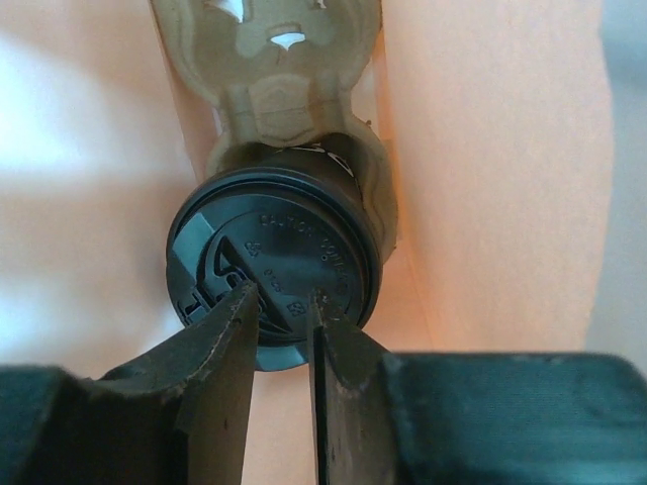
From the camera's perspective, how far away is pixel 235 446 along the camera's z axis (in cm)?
10.4

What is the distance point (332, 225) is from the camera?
0.165 meters

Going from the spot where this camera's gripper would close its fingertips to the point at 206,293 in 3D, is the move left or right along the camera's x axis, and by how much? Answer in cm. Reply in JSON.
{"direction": "left", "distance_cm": 3.5}

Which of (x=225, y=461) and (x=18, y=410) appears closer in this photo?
(x=18, y=410)

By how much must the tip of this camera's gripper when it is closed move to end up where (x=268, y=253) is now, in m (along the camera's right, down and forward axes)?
(-0.008, -0.013, 0.023)

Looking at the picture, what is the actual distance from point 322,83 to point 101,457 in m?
0.222

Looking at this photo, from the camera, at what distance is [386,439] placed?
0.035 m

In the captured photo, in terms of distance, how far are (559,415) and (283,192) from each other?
5.52 inches

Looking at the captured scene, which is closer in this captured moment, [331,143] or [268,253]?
[268,253]

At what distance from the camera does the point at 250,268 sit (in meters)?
0.175

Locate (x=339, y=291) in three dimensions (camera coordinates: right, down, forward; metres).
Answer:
(0.006, 0.020, 0.176)

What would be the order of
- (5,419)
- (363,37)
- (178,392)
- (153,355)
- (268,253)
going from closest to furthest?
(5,419) → (178,392) → (153,355) → (268,253) → (363,37)

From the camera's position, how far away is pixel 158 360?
80 millimetres

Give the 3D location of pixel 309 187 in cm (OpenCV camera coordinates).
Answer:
(-0.5, -2.1, 16.8)

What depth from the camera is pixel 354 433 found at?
5.3 cm

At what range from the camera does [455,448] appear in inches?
1.21

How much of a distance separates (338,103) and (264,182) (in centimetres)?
9.4

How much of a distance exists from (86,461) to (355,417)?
27 mm

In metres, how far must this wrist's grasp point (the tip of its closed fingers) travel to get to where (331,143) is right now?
0.122

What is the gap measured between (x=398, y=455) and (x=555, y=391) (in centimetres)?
1.3

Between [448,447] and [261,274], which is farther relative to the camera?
[261,274]

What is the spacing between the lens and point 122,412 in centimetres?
4.4

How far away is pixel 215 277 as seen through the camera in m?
0.177

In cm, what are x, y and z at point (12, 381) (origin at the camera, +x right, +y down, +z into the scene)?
(-2.4, 1.1, 3.2)

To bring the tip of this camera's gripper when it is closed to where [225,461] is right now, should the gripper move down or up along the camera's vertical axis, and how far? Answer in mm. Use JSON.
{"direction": "down", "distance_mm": 30}

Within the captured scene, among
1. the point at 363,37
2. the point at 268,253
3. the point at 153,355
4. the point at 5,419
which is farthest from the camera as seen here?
the point at 363,37

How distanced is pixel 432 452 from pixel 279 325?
0.509 feet
